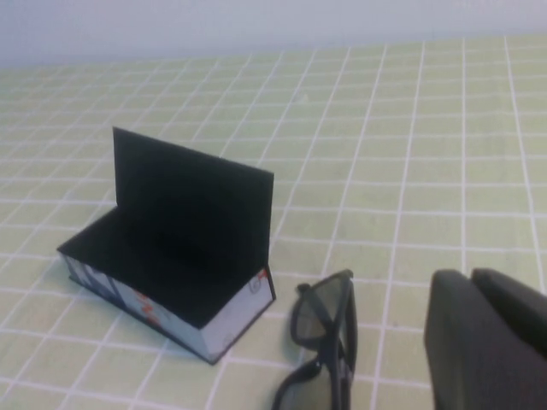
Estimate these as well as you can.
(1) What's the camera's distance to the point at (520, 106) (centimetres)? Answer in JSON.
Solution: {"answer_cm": 56.6}
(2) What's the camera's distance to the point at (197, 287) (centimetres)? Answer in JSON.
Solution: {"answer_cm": 36.0}
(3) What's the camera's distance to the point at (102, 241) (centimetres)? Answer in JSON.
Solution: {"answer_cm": 42.0}
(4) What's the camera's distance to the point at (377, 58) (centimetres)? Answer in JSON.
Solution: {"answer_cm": 73.5}
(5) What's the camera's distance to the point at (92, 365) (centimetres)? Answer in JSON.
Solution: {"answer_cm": 37.3}
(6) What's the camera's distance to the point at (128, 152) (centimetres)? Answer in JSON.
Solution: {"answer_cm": 40.9}
